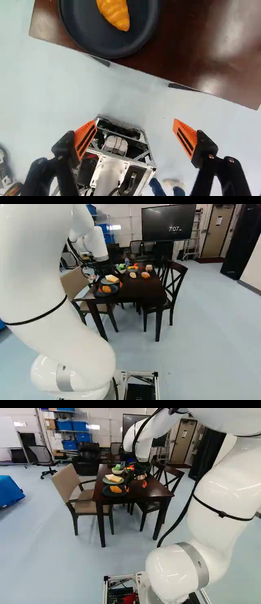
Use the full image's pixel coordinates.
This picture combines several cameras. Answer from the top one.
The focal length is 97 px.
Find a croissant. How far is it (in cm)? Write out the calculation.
Pixel: (115, 14)
Opposite edges: (103, 15), (129, 15)
Apparent size = 129 - 103 = 26 px
Real size ~ 6.2 cm
Depth = focal length * real size / apparent size = 97 * 6.2 / 26 = 23.1 cm
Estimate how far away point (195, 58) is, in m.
0.290
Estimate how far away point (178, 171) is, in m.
1.255
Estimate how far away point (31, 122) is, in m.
1.002
